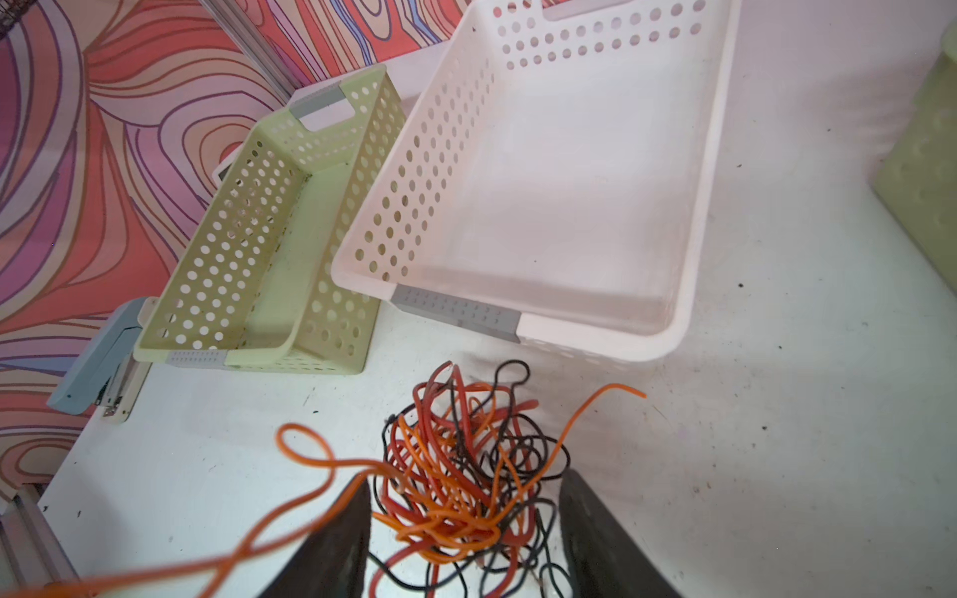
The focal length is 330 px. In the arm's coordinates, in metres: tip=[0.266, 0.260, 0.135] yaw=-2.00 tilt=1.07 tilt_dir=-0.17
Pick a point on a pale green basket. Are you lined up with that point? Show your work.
Pale green basket: at (254, 308)
Going straight down, the gripper lands at: (528, 498)
Gap right in the image ≈ -0.314 m
Gap up in the image ≈ 0.192 m
Image right, in the arm's axes = (cos(yaw), sin(yaw)) = (cos(-2.00), sin(-2.00)) = (-0.416, -0.909)
Image up, in the arm's axes = (-sin(yaw), cos(yaw)) = (0.909, -0.416)
Move = gap right × image right + gap up × image up = -0.314 × (-0.416, -0.909) + 0.192 × (0.909, -0.416) = (0.305, 0.206) m
New position = tip + move = (0.266, 0.260) + (0.305, 0.206) = (0.571, 0.466) m
Distance to move = √(0.305² + 0.206²) = 0.368 m
Lined up (within 0.02 m)? 0.368 ≥ 0.02, so no
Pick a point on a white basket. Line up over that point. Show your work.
White basket: at (526, 231)
Going straight down, the gripper lands at: (528, 498)
Gap right in the image ≈ 0.011 m
Gap up in the image ≈ 0.181 m
Image right, in the arm's axes = (cos(yaw), sin(yaw)) = (cos(-2.00), sin(-2.00)) = (-0.416, -0.909)
Image up, in the arm's axes = (-sin(yaw), cos(yaw)) = (0.909, -0.416)
Move = gap right × image right + gap up × image up = 0.011 × (-0.416, -0.909) + 0.181 × (0.909, -0.416) = (0.160, -0.085) m
New position = tip + move = (0.266, 0.260) + (0.160, -0.085) = (0.426, 0.175) m
Distance to move = √(0.160² + (-0.085)²) = 0.181 m
Lined up already (within 0.02 m)? 0.181 ≥ 0.02, so no
